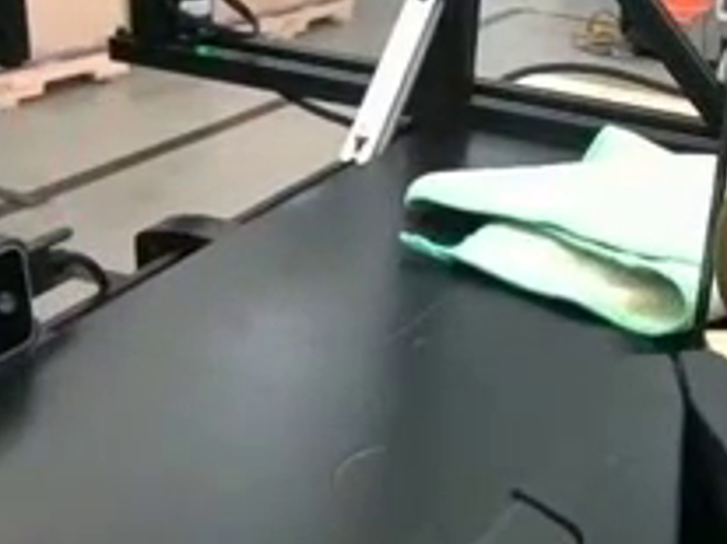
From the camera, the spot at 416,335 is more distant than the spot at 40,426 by 7.6 centimetres.
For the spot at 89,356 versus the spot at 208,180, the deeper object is the spot at 208,180.
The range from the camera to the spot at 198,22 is 94.7 centimetres.
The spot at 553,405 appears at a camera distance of 46.3 centimetres.
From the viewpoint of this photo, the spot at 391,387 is 47.2 centimetres away.
